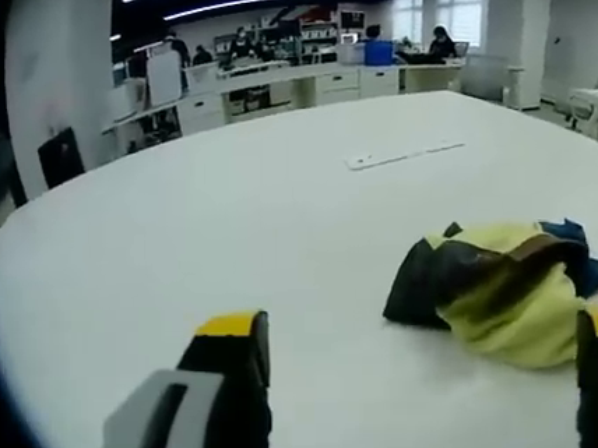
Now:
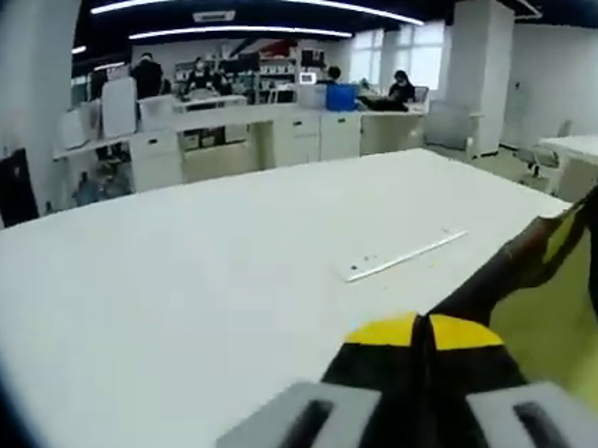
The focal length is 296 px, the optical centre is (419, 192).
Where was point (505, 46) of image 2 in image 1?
[542, 2]
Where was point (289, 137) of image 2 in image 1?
[330, 91]
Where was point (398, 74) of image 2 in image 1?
[438, 30]
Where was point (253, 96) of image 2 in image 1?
[296, 60]
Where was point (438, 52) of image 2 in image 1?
[477, 9]
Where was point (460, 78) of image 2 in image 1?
[499, 33]
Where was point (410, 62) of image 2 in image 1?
[451, 19]
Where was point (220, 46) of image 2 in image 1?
[258, 17]
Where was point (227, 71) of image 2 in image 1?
[268, 39]
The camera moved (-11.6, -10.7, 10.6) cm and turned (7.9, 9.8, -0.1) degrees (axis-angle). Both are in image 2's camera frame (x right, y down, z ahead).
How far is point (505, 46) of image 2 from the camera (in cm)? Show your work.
In image 1: (542, 2)
Lens distortion: too large to triangulate
Depth ≈ 413.1 cm
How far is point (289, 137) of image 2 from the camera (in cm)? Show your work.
In image 1: (330, 91)
Lens distortion: too large to triangulate
Depth ≈ 213.7 cm
